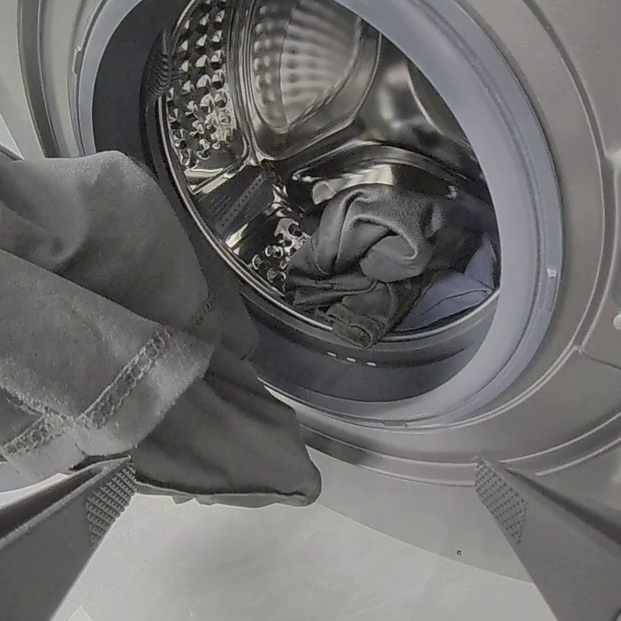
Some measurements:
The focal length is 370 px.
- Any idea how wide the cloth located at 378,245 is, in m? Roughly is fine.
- 0.13 m
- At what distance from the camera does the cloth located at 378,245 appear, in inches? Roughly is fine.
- 13 in
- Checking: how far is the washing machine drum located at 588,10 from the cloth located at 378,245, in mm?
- 259 mm
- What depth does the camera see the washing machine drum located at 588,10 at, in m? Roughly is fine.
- 0.07 m
